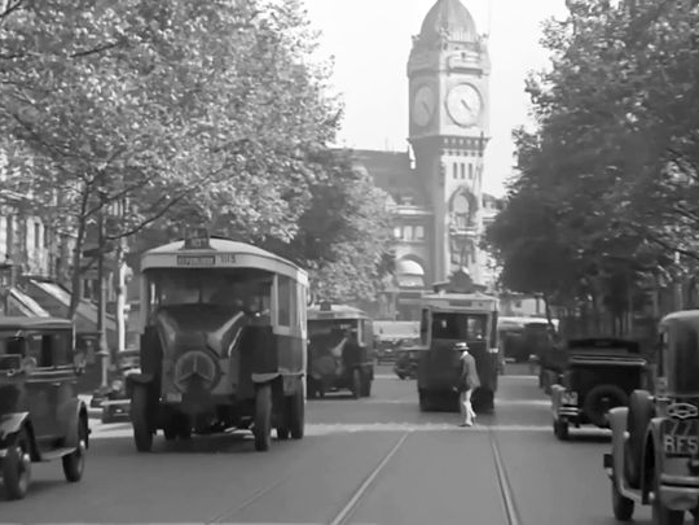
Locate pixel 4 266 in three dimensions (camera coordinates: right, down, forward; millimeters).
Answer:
(-10107, 114, 46474)

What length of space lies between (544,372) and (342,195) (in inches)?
488

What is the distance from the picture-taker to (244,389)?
2615 centimetres

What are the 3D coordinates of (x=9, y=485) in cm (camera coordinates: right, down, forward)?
(-390, 256, 1821)

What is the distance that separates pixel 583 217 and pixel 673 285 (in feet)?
53.5

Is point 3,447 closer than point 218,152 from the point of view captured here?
Yes

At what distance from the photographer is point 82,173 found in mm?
35163

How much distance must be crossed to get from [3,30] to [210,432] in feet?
26.3

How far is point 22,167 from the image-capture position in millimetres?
38133

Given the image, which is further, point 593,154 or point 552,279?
point 552,279

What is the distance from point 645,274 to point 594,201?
13.7 metres

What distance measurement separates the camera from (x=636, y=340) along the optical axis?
3310 centimetres

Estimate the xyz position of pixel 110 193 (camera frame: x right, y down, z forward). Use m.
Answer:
(-6.39, -1.83, 42.47)

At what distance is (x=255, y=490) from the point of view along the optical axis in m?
19.4

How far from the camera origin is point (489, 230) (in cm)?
6998

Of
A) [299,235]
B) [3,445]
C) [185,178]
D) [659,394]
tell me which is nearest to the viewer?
[659,394]

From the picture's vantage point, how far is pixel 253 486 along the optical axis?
20.0 m

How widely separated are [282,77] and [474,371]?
18329mm

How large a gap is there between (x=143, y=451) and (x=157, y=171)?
12.5 metres

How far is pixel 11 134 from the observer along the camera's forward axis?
97.1ft

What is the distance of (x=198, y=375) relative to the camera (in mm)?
25731

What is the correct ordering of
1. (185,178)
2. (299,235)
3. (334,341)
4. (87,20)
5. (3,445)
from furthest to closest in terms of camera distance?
(299,235), (334,341), (185,178), (87,20), (3,445)

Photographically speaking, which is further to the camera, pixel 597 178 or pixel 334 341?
pixel 334 341
